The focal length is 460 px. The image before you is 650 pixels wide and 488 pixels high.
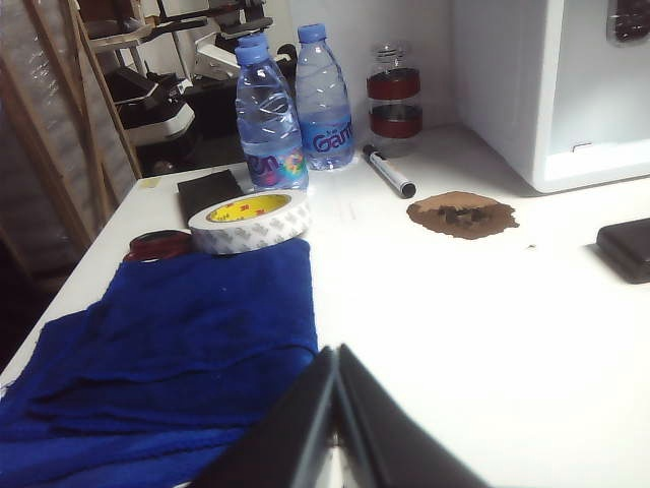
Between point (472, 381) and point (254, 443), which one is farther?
point (472, 381)

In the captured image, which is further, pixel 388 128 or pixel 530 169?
pixel 388 128

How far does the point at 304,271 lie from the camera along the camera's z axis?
39.2 centimetres

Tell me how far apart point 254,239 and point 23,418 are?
8.30 inches

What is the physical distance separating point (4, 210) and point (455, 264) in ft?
6.041

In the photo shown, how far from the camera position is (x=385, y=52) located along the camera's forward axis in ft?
1.889

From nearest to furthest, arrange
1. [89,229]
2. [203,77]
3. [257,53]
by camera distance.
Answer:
[257,53], [89,229], [203,77]

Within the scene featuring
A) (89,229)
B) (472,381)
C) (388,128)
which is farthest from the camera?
(89,229)

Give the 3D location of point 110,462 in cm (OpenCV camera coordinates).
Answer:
(-13.2, 12.8, 27.3)

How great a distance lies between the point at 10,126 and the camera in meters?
1.528

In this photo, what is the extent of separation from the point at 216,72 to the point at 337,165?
10.073 feet

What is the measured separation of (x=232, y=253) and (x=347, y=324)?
0.142 meters

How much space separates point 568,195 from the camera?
44.6 cm

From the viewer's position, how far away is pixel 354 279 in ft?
1.287

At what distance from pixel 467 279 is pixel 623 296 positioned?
10.5 cm

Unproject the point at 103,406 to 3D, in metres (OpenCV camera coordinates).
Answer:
(-0.148, 0.103, 0.298)

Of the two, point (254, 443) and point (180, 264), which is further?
point (180, 264)

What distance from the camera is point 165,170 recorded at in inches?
98.38

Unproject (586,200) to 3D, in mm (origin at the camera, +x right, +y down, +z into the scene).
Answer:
(237, -42, 435)

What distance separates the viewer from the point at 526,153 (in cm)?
45.6

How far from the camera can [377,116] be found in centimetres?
59.8

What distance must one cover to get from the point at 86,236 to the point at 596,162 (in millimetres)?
1811

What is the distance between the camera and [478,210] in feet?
1.483
